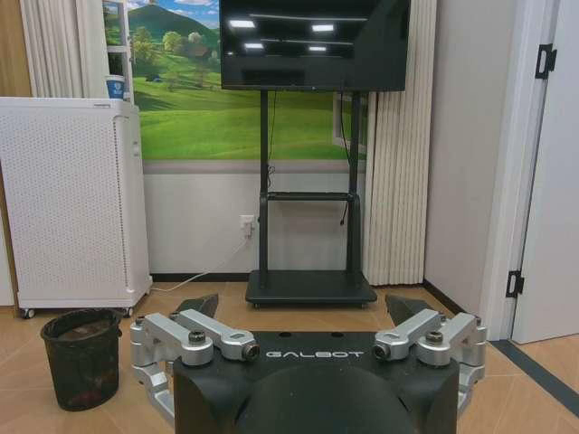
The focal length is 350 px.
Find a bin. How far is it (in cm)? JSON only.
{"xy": [81, 357], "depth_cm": 108.6}
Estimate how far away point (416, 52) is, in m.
1.928
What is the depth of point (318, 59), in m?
1.790
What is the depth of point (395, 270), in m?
2.154
